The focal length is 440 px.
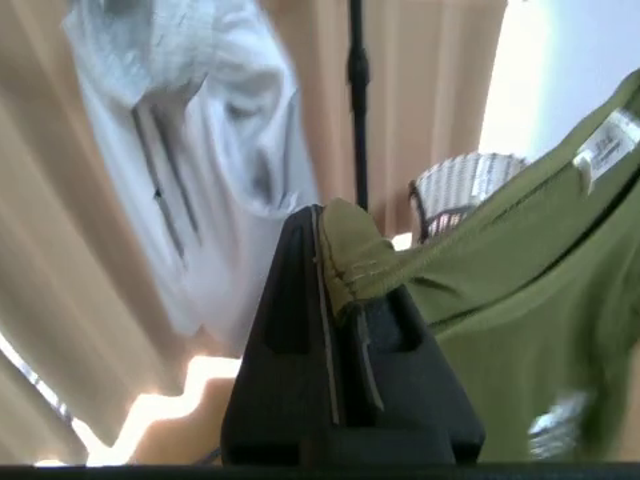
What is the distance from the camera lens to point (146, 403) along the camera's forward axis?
101.4 cm

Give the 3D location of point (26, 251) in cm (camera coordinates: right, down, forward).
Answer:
(-47.5, 1.8, 67.1)

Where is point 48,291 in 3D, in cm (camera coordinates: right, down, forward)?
(-47.3, 8.9, 72.7)

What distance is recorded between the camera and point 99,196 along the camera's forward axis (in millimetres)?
703

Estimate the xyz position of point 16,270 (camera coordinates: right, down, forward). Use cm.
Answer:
(-49.2, 4.9, 67.2)

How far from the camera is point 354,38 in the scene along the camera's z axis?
72.1cm

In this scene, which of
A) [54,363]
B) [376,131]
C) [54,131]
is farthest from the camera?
[376,131]

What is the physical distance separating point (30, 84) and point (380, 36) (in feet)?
2.20

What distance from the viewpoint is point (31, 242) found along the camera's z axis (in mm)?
671

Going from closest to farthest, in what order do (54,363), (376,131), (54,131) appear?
(54,131) < (54,363) < (376,131)

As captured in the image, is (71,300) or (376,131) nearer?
(71,300)

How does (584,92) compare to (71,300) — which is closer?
(71,300)

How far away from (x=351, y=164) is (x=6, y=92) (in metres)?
0.71

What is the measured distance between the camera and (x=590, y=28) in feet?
3.57

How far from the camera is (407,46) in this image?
3.244 feet

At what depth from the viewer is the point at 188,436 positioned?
103.8cm

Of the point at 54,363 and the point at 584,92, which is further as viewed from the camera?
the point at 584,92

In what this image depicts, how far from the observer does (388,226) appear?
4.277 feet

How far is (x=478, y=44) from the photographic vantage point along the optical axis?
3.725 feet

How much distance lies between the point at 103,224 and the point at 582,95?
3.917ft

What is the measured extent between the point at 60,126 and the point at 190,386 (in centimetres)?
73.7

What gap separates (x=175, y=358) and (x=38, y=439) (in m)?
0.31

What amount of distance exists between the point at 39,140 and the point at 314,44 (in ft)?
1.68
